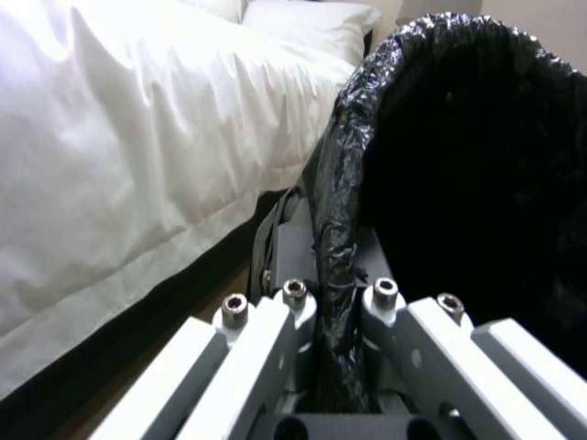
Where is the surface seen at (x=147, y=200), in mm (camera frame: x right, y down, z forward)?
(-143, -14, 292)

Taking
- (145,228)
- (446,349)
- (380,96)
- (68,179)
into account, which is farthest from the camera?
(145,228)

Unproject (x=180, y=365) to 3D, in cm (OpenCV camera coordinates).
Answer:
(-2.6, 2.6, 6.9)

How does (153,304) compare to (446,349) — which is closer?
(446,349)

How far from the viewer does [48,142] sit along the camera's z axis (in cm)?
19.8

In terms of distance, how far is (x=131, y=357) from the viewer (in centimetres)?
41.8

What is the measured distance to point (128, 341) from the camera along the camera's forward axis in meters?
0.400

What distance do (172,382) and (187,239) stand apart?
0.331 meters

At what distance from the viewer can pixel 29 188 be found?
0.192m

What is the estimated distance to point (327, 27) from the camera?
1.438 metres

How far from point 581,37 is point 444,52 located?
163.6 centimetres

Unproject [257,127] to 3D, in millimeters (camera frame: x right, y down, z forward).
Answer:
(-56, -110, 478)

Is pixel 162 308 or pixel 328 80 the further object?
pixel 328 80

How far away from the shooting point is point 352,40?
1.472 metres

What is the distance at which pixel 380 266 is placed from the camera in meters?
0.105

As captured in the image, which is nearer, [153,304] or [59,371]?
[59,371]

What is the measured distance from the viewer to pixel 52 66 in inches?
7.71

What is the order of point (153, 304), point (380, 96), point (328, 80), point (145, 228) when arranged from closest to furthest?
point (380, 96) → point (145, 228) → point (153, 304) → point (328, 80)

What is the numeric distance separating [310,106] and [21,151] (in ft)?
2.020

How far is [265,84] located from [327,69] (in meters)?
0.619

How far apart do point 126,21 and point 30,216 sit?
0.140m

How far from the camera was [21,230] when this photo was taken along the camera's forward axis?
0.194 metres

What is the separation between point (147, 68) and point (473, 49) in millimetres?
253
